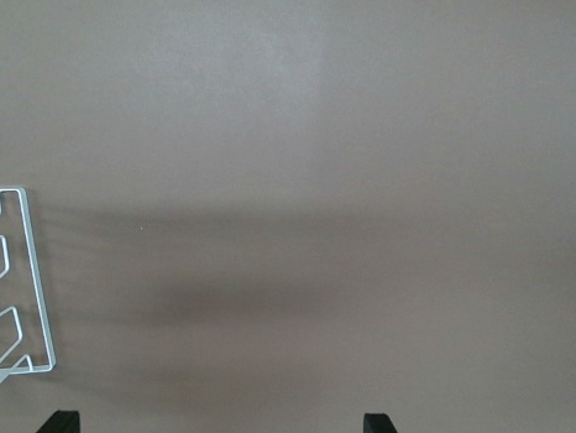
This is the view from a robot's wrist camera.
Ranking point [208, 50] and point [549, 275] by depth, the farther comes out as point [549, 275].
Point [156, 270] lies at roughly 55.8 centimetres from the camera.
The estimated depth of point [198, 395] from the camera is 59.5 centimetres.
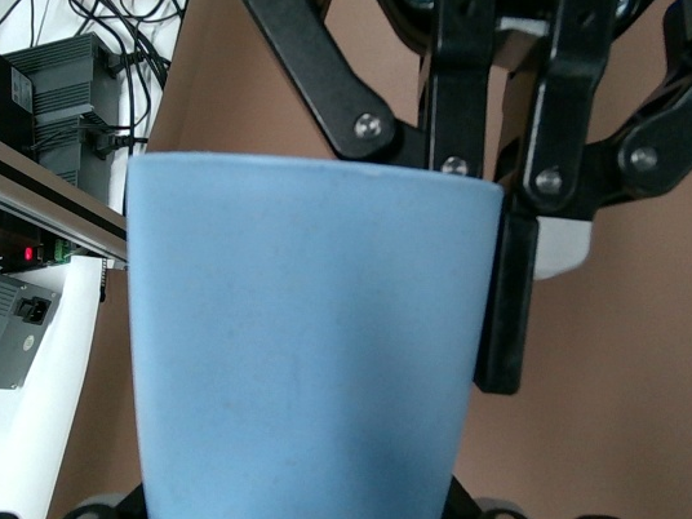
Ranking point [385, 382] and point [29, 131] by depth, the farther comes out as point [29, 131].
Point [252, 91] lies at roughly 61.8 centimetres from the camera.
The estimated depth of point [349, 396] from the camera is 7.8 centimetres.
